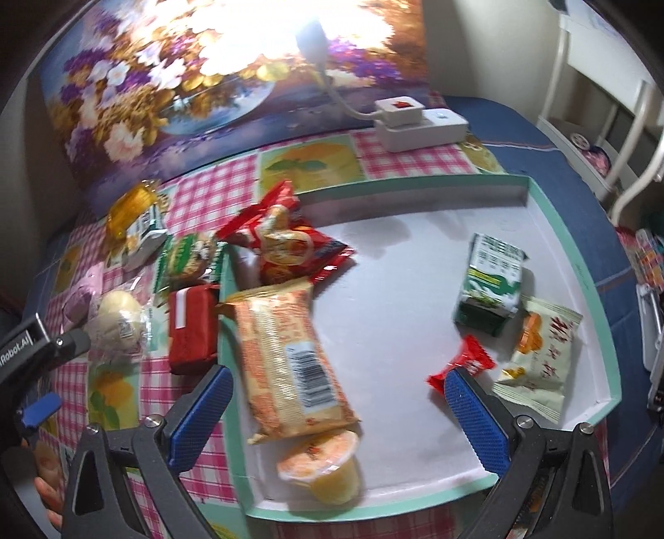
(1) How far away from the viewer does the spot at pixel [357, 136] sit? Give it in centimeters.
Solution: Roughly 28.0cm.
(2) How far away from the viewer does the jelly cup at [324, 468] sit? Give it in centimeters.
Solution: Roughly 10.4cm.
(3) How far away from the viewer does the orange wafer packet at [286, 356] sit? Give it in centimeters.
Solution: Roughly 13.5cm.
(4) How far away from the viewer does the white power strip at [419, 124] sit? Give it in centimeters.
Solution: Roughly 23.5cm.
